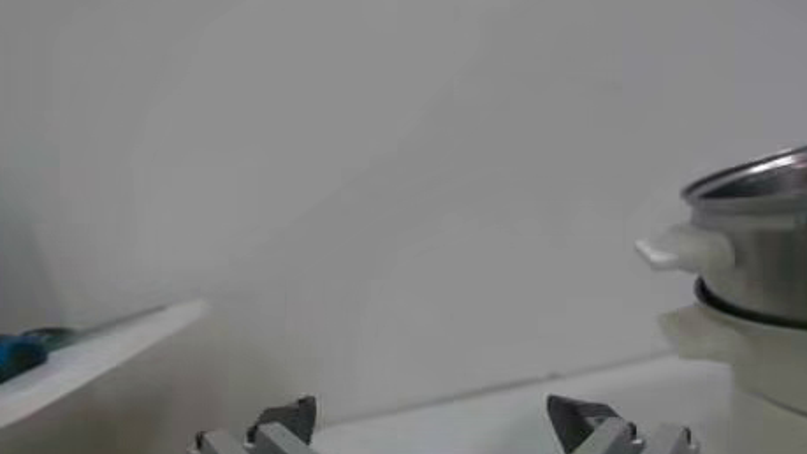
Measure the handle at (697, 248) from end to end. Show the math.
Real span ≈ 6.5 cm
Endpoints: (635, 243), (733, 252)
Span in the image = √((733 − 635)² + (252 − 243)²) = 98 px
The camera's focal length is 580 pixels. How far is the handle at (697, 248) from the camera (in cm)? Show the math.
Depth = focal length × real span ÷ span in the image = 580 × 6.5 ÷ 98 = 38.5 cm
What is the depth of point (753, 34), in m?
0.627
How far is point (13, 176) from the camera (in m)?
0.789
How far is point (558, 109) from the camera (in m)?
0.669
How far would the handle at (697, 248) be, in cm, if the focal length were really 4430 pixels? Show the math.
Depth = focal length × real span ÷ span in the image = 4430 × 6.5 ÷ 98 = 293.8 cm
